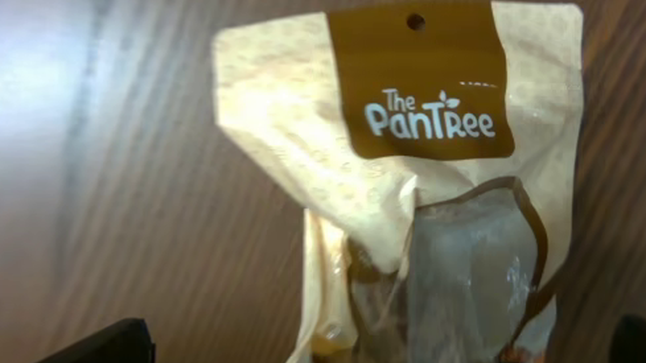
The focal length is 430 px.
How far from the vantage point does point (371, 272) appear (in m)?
0.172

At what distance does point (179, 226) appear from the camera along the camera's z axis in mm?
188

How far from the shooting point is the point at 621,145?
191 mm

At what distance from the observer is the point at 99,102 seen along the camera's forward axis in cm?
17.8

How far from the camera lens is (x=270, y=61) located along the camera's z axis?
16.1 centimetres

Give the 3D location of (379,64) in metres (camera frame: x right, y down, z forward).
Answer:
(0.021, -0.043, 0.158)

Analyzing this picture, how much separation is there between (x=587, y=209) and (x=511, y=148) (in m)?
0.065

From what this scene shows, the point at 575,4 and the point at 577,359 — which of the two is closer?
the point at 575,4

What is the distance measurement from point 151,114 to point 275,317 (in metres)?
0.103

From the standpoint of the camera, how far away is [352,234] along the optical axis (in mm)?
154

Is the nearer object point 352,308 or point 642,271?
point 352,308

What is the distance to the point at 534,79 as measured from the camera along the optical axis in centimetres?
17.2

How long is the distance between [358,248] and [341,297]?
2.5cm

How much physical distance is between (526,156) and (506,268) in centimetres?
5.2

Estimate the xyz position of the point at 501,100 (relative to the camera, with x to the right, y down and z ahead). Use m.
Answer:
(0.072, -0.032, 0.168)

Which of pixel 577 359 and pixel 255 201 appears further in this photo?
pixel 577 359

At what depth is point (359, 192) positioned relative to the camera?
0.480 feet

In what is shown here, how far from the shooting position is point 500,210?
18.1cm

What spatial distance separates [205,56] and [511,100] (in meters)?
0.124

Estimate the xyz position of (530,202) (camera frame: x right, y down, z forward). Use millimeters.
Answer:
(94, 10, 187)

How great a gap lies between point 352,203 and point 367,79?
46 millimetres
